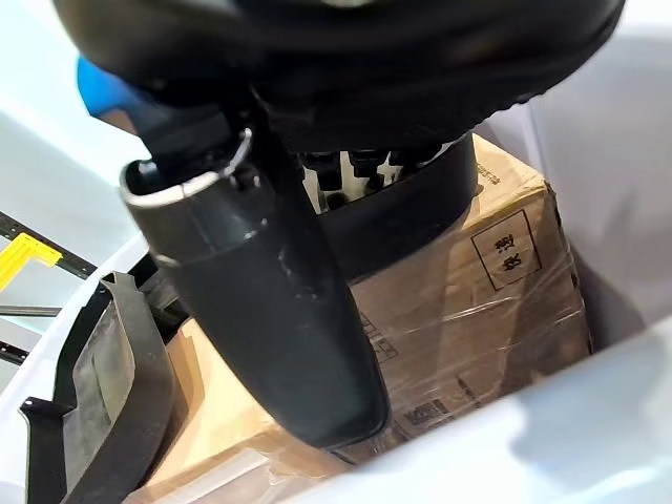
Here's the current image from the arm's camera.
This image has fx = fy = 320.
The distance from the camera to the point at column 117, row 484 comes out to 7 inches.
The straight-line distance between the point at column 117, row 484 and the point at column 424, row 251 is 9 inches.
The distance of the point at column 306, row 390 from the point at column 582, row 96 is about 6 inches.
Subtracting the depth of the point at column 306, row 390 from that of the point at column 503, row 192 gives 2 inches.
